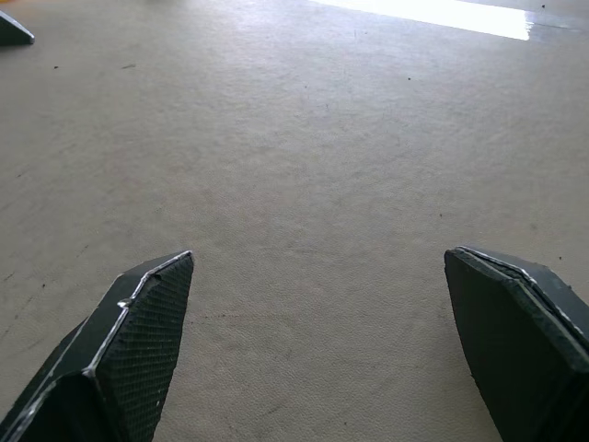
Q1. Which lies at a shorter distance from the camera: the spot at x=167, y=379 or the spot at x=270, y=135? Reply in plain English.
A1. That would be the spot at x=167, y=379.

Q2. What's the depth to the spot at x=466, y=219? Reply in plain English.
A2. Its depth is about 0.132 m.

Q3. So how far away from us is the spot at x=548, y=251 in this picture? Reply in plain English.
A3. The spot at x=548, y=251 sits about 0.122 m away.

